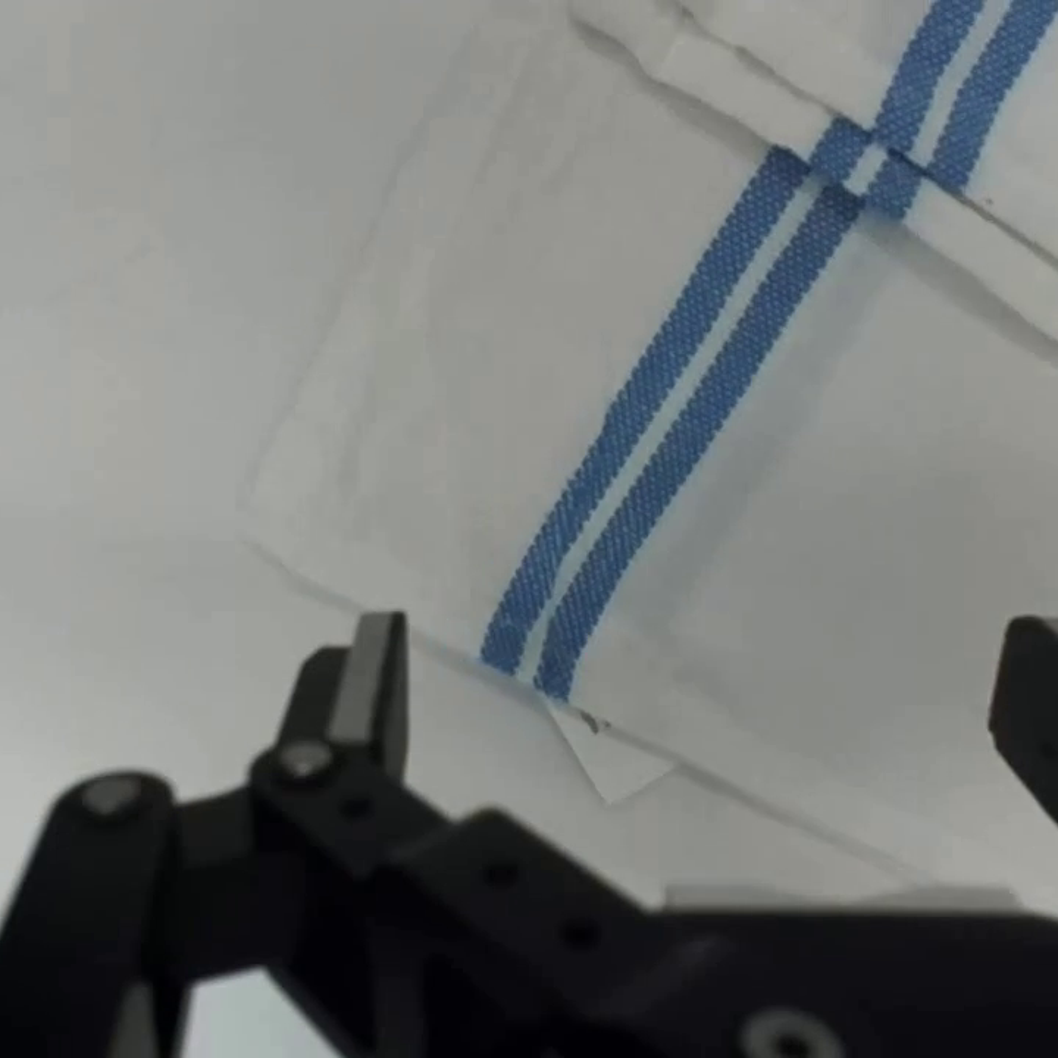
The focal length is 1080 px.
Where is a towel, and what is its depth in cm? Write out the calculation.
Location: (711, 460)
Opposite edges: (746, 799), (997, 295)
Apparent span = sqrt((997 - 746)**2 + (799 - 295)**2) = 563 px
True span ~ 13.4 cm
Depth = focal length * true span / apparent span = 1080 * 13.4 / 563 = 25.7 cm
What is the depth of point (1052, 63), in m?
0.230
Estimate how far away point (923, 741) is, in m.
0.271
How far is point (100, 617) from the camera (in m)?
0.253
